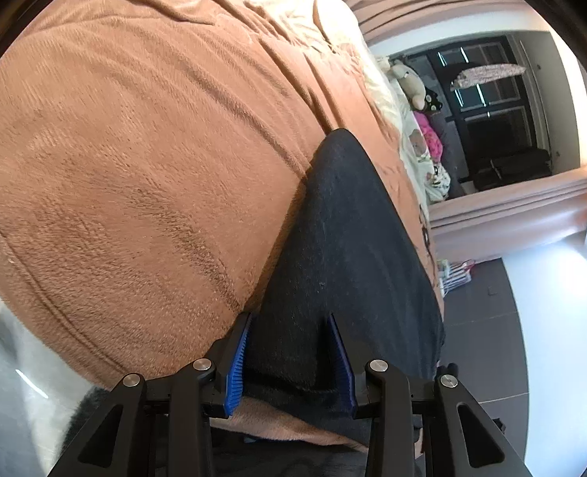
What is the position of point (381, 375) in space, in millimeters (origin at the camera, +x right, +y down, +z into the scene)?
(29, 44, 65)

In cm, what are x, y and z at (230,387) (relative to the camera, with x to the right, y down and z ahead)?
(-2.0, 4.8, 6.6)

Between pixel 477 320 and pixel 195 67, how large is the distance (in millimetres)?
2141

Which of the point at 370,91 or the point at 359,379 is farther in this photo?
the point at 370,91

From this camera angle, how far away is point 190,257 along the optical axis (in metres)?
0.090

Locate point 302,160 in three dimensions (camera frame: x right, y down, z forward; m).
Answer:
(0.008, -0.065, 0.195)

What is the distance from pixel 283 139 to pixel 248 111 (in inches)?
1.58

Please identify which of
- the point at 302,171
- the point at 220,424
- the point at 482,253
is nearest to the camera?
the point at 220,424

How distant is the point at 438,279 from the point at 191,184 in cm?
112.3

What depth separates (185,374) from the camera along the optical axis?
6.4cm

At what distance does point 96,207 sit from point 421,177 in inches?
62.17

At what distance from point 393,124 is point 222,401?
99.4 cm

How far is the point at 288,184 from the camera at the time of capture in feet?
0.545

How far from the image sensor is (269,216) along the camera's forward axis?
5.47 inches

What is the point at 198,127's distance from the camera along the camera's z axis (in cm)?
10.8

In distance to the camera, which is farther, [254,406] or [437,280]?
[437,280]

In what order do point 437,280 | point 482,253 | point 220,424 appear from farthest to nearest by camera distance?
point 482,253 > point 437,280 > point 220,424

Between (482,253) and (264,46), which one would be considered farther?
(482,253)

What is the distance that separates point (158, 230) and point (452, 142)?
2.684 meters

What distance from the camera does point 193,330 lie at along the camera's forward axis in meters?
0.082

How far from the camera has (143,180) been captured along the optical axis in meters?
0.079

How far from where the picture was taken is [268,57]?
0.210m

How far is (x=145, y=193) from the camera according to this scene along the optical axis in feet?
0.258
